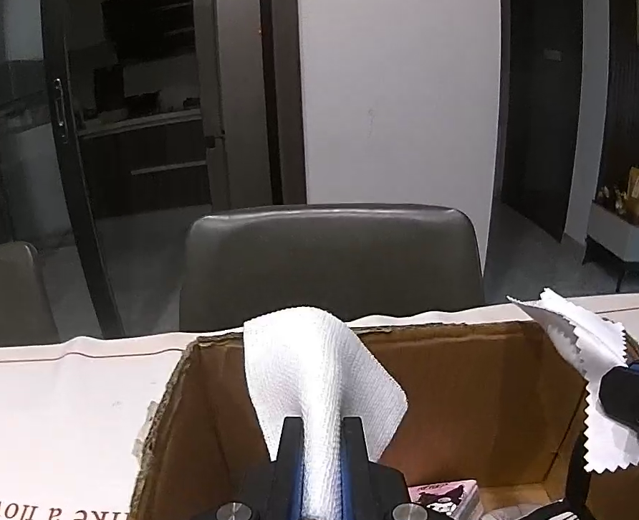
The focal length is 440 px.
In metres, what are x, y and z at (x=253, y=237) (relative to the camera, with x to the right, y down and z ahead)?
(-0.079, -0.028, 0.524)

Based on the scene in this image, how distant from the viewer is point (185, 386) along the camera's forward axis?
186 millimetres

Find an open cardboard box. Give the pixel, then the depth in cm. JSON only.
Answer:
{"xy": [501, 398], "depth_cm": 22.4}

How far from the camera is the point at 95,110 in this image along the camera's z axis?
9.963 ft

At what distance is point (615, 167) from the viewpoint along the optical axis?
2.074 meters

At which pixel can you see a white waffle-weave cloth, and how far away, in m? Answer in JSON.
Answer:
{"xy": [314, 384], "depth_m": 0.124}

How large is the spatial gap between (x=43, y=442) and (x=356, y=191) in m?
1.089

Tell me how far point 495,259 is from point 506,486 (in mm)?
2270

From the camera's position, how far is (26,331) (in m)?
0.493

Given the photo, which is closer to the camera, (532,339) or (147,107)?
(532,339)

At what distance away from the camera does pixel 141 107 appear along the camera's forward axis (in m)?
3.102

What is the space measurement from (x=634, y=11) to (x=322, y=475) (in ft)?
9.001

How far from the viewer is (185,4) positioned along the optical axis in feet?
8.890

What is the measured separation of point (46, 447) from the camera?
0.320 metres

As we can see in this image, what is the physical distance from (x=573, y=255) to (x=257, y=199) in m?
2.024

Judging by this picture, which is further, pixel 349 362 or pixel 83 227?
pixel 83 227

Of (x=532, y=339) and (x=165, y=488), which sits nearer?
(x=165, y=488)

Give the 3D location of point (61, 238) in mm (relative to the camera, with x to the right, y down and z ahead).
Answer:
(-912, -102, 1379)

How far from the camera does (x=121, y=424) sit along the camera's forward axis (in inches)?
13.81
